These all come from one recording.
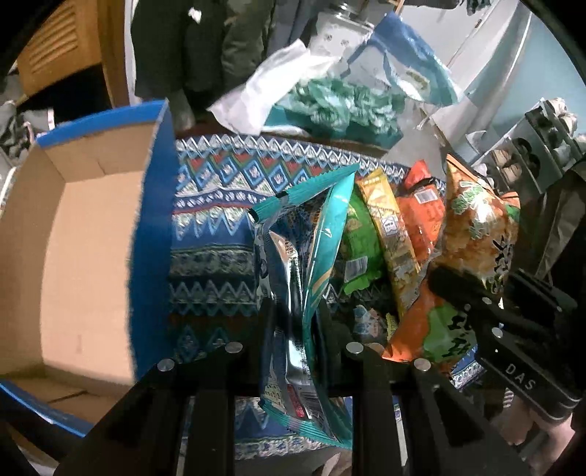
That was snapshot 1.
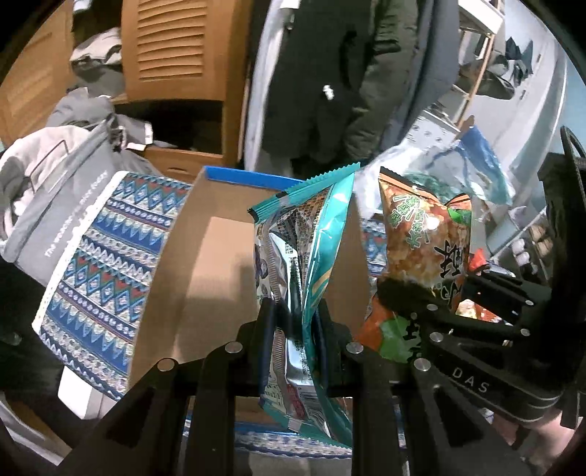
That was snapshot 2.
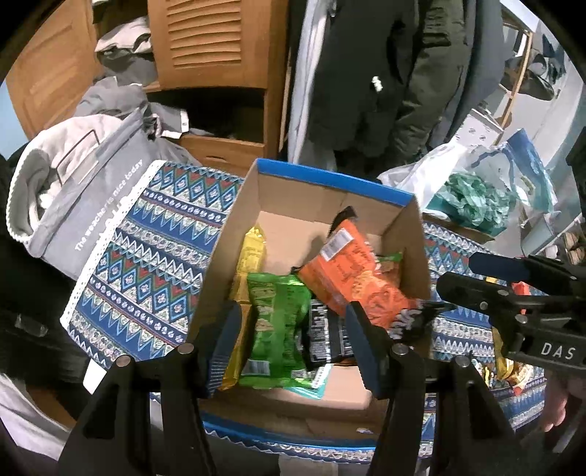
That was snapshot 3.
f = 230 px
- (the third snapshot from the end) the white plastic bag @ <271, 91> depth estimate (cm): 35.9
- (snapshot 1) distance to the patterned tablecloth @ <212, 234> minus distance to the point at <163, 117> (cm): 7.0
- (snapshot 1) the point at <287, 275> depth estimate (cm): 10.3
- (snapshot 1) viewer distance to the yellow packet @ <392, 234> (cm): 25.7
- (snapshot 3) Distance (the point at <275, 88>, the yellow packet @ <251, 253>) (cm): 52.9
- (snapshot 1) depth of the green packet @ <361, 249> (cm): 25.2
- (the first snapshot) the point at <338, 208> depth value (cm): 9.6
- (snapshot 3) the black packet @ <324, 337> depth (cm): 23.1
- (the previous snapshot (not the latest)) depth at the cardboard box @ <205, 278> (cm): 32.0
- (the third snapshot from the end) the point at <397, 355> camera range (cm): 15.4
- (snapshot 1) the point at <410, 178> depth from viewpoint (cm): 33.7
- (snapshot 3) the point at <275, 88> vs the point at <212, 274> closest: point at <212, 274>
